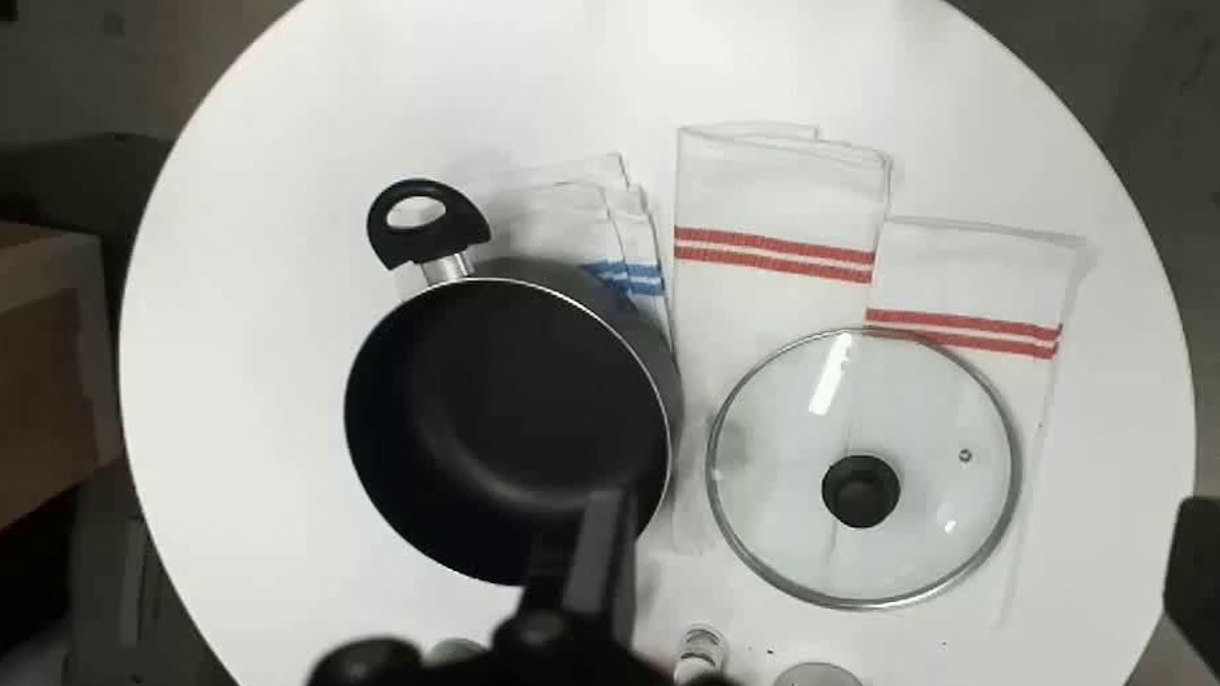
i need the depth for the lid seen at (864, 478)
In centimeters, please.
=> 74.9
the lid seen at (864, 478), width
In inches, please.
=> 9.7
